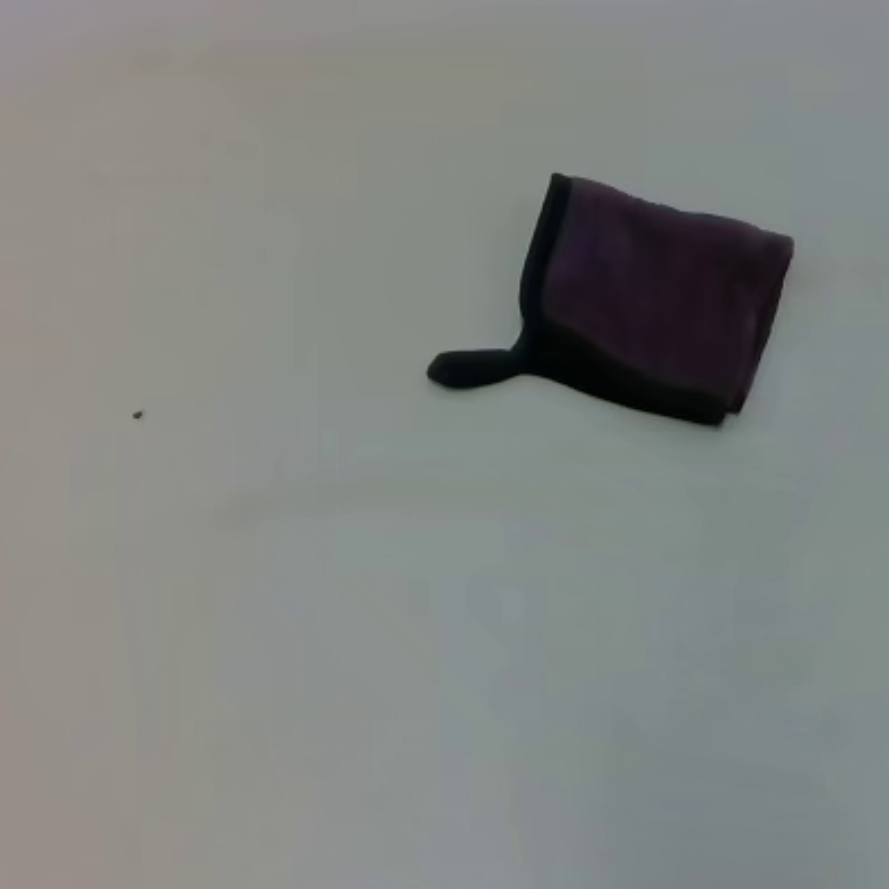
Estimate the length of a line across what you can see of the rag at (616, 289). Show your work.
Physical size ≈ 9.2 cm
Opposite edges: (587, 395), (641, 200)
Size in the image = √((641 - 587)² + (395 - 200)²) = 202 px
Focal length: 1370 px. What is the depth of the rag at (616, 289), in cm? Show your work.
Distance from the camera = focal length · physical size / size in the image = 1370 · 9.2 / 202 = 62.4 cm
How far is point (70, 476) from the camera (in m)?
0.56
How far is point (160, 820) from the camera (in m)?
0.49
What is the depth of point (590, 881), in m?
0.49
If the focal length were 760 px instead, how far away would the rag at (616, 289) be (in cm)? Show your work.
Distance from the camera = focal length · physical size / size in the image = 760 · 9.2 / 202 = 34.6 cm
